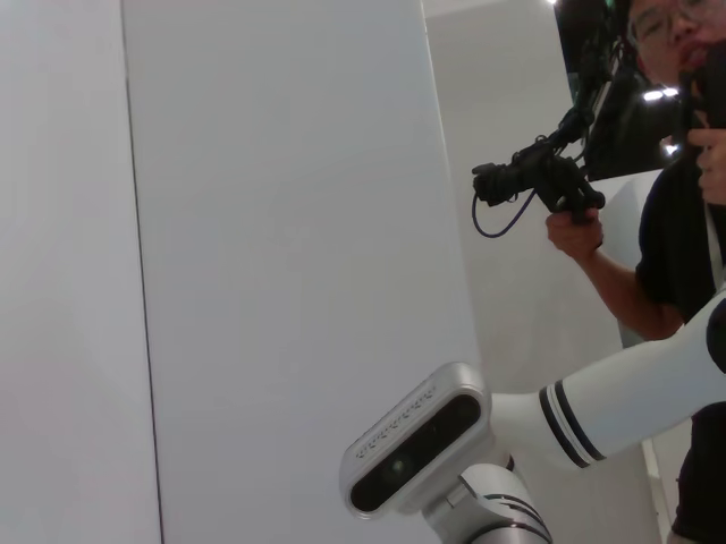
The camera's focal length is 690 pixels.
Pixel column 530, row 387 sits 1.635 m from the camera.
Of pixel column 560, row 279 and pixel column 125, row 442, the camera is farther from pixel column 560, row 279.
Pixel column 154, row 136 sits 0.855 m from the camera.
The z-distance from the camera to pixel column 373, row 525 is 0.757 m.
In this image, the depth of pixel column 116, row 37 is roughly 0.868 m.
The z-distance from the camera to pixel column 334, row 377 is 0.777 m.
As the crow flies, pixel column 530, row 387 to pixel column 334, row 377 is 0.973 m.
